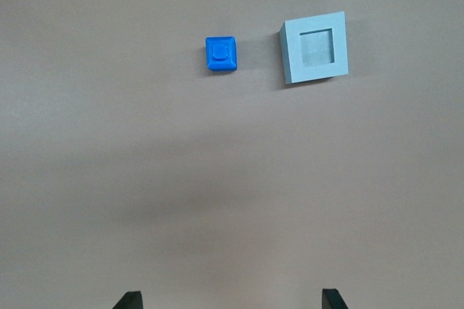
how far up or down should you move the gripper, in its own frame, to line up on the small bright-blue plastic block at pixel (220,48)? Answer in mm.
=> 222mm up
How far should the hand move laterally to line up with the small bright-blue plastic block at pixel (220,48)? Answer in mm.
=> 44mm left
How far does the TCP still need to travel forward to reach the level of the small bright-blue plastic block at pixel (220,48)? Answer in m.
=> 0.342m
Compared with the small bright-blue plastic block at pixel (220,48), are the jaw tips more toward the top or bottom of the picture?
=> bottom
